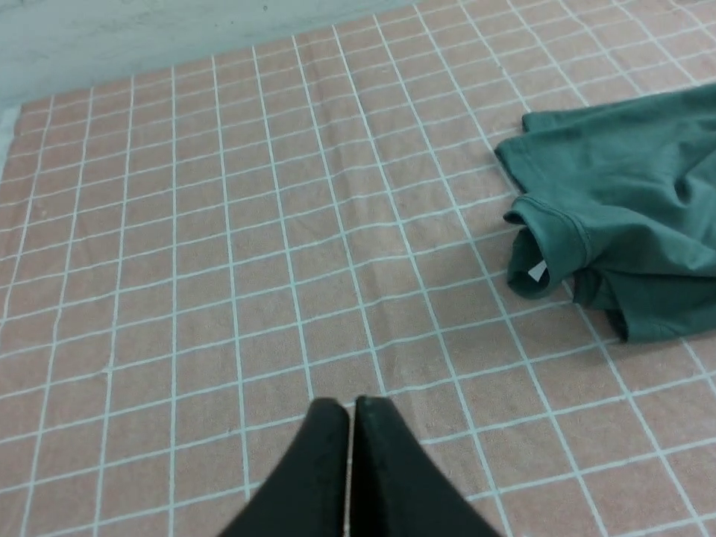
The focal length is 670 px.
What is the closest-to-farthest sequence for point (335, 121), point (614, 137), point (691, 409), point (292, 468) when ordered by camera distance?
1. point (292, 468)
2. point (691, 409)
3. point (614, 137)
4. point (335, 121)

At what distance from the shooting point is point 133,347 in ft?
1.66

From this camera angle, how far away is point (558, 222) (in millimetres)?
435

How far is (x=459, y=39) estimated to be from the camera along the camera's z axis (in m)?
0.73

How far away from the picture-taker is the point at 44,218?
2.084 ft

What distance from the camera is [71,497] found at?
42.7cm

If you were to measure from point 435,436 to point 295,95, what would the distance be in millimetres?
424

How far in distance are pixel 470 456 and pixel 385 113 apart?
368mm

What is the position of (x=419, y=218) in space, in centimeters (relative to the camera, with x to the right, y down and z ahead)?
(5.0, -4.1, 55.2)

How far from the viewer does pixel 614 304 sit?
44.2cm

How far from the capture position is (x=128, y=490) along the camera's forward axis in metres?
0.42

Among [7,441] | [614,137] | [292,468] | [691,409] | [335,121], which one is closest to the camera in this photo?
[292,468]

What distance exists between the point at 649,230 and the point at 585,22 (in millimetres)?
378

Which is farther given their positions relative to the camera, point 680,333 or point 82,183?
point 82,183

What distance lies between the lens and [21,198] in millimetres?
664

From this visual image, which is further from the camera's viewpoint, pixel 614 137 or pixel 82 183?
pixel 82 183

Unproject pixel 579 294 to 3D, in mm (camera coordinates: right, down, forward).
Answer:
(150, 18, 465)

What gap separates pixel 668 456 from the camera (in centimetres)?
38.6

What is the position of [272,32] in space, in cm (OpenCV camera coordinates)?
(-10.1, -28.0, 80.2)

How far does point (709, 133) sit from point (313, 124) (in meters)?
0.34

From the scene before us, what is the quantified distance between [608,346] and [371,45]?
17.82 inches

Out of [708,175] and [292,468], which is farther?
[708,175]

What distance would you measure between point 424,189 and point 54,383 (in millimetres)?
330
